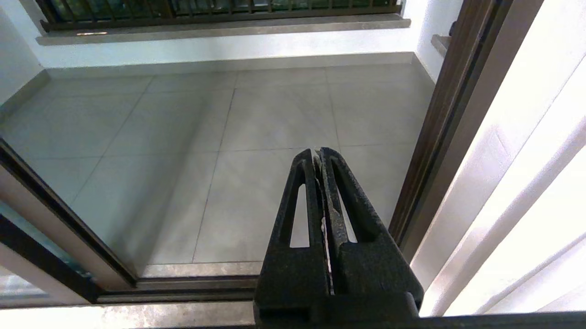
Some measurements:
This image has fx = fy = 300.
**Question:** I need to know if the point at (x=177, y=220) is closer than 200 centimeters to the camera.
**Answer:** Yes

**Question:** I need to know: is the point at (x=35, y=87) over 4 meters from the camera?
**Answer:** No

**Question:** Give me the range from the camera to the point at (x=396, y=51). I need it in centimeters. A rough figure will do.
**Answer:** Estimated at 200 centimeters.

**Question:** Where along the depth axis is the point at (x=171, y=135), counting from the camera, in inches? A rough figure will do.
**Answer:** 61 inches, roughly.

